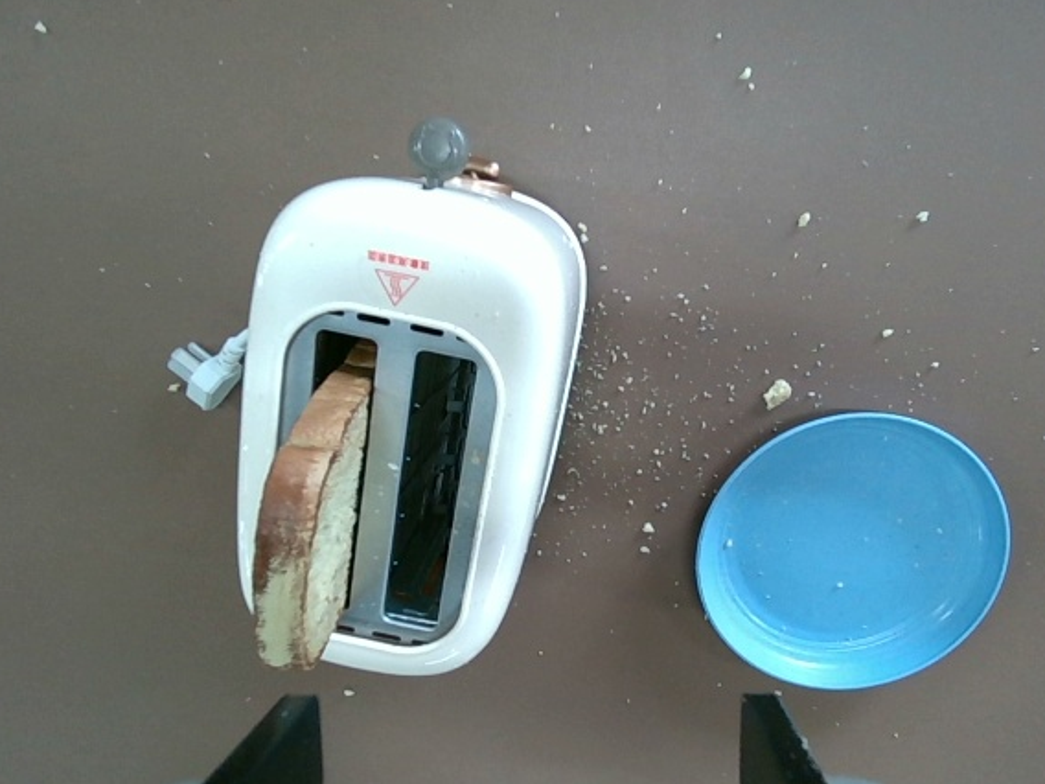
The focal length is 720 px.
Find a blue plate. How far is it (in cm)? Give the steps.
Pixel: (852, 547)
Opposite edges: (696, 551), (1009, 551)
Span in the image = 1009 − 696 = 313 px
True span ≈ 19.6 cm
Depth = focal length × true span / span in the image = 720 × 19.6 / 313 = 45.1 cm
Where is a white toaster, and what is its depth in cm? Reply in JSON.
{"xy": [517, 321], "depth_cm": 27.7}
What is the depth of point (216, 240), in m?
0.429
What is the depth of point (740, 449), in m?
0.459
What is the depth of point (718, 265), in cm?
42.3
